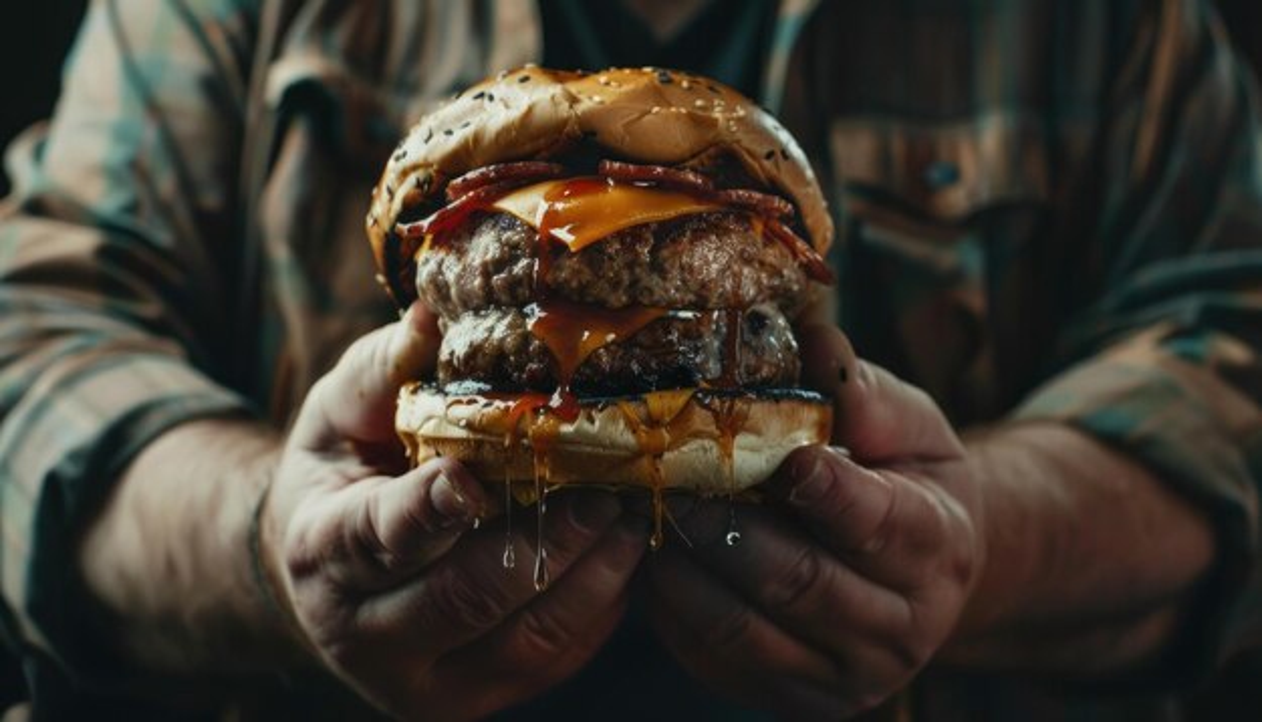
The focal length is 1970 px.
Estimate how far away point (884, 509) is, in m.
0.54
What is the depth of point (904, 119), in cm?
82.0
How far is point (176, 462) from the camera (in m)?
0.71
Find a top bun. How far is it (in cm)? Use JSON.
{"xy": [593, 119], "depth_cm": 51.3}
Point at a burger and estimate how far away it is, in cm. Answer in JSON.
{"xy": [605, 281], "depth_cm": 52.1}
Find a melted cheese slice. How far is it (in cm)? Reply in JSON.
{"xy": [595, 208], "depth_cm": 50.8}
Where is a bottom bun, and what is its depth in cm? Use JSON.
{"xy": [617, 436], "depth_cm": 49.6}
